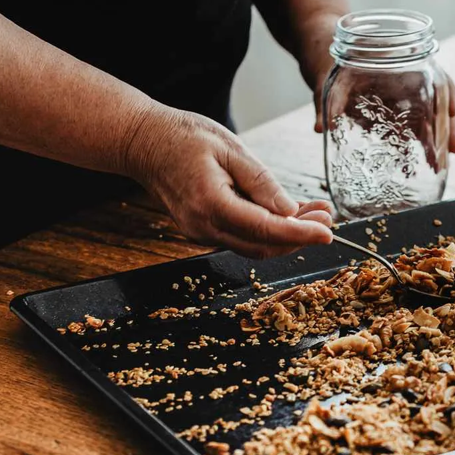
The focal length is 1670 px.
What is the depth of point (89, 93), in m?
1.250
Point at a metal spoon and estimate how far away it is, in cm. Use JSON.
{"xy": [394, 273], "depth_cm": 126.2}
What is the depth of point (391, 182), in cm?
140.4
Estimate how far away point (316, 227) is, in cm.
120.1
